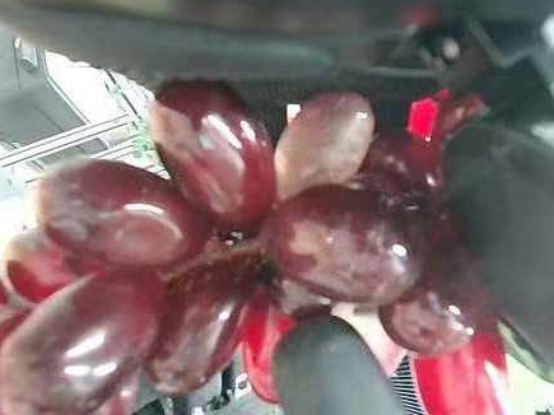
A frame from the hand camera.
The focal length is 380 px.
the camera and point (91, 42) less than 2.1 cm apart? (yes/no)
No
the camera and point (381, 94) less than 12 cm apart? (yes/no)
Yes
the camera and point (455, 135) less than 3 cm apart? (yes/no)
No
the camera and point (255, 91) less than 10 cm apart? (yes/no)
Yes
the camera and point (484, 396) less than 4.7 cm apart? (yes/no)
No
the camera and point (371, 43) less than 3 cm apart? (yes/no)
No
